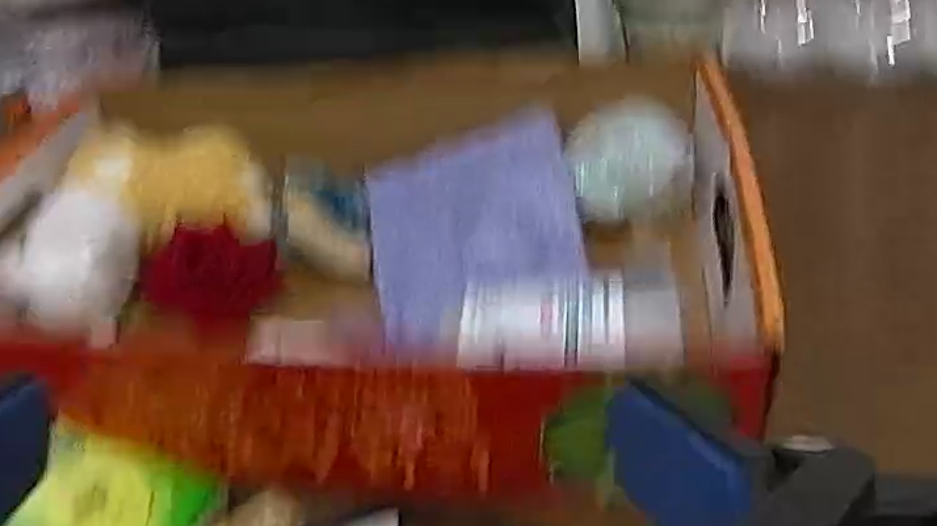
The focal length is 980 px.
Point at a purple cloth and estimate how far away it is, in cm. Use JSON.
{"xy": [465, 214], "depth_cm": 42.6}
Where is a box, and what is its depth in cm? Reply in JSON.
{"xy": [173, 391], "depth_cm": 30.0}
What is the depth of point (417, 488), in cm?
29.6
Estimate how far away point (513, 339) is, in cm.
30.9
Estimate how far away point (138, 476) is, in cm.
30.3
